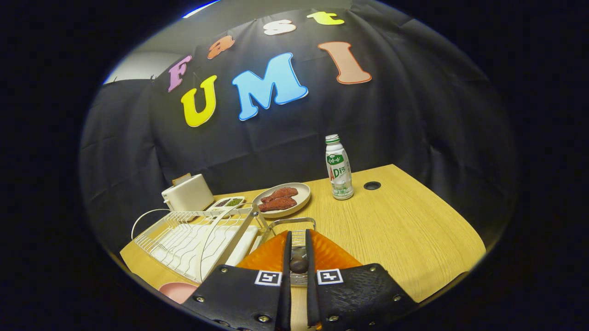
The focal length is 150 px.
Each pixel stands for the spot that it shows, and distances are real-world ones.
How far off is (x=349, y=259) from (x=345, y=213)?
274mm

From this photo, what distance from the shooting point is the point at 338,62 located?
446 millimetres

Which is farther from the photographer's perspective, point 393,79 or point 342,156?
point 393,79

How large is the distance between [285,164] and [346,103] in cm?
39.1

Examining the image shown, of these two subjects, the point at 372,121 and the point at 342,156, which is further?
the point at 372,121

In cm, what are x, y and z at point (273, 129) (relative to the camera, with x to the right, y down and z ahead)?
(-11.0, -20.5, 60.8)

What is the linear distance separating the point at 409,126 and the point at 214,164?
3.247 feet

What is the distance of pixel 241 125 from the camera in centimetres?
63.5

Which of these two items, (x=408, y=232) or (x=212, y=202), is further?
(x=212, y=202)

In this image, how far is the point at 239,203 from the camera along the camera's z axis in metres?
0.52

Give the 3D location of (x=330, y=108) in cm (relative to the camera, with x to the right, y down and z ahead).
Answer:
(12.1, -28.0, 52.9)

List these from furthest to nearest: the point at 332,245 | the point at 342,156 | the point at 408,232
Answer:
the point at 342,156 → the point at 408,232 → the point at 332,245

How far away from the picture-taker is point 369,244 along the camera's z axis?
21.3cm

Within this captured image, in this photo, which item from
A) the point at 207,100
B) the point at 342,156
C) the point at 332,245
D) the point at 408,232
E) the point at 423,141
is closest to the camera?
the point at 332,245

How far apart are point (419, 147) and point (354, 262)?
0.70 metres

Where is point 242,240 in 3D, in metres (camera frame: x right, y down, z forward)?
(-0.125, 0.176, 0.285)

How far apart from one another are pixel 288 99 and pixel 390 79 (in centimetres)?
46.5

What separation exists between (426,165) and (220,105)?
1078mm

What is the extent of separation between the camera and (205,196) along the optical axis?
23.74 inches

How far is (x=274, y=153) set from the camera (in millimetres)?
646

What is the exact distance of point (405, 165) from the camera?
22.09 inches

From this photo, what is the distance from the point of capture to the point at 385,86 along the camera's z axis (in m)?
0.45

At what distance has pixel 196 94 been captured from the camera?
2.008 feet
